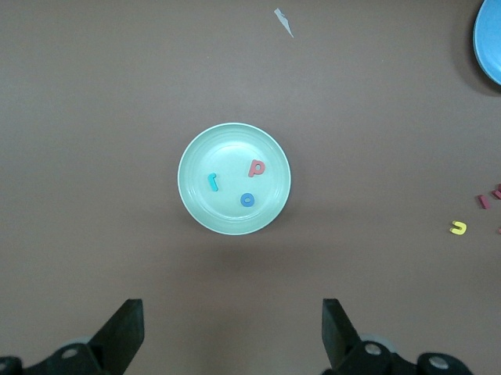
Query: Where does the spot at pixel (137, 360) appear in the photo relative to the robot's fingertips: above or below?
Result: below
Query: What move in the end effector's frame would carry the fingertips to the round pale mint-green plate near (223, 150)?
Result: 4.3 centimetres left, 10.1 centimetres up, 38.8 centimetres forward
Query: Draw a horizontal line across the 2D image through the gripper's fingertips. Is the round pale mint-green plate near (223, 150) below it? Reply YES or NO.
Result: NO
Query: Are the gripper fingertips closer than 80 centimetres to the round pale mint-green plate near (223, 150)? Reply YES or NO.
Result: YES
